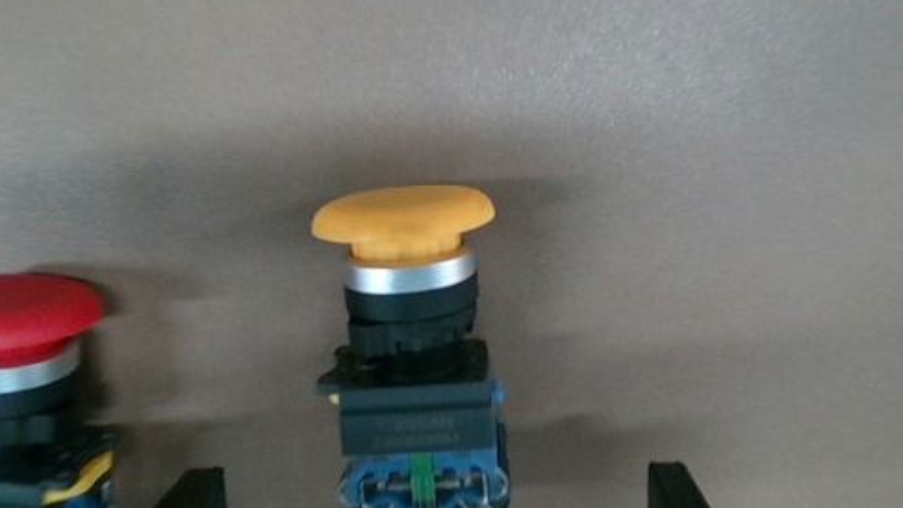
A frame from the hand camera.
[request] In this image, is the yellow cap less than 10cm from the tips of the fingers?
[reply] Yes
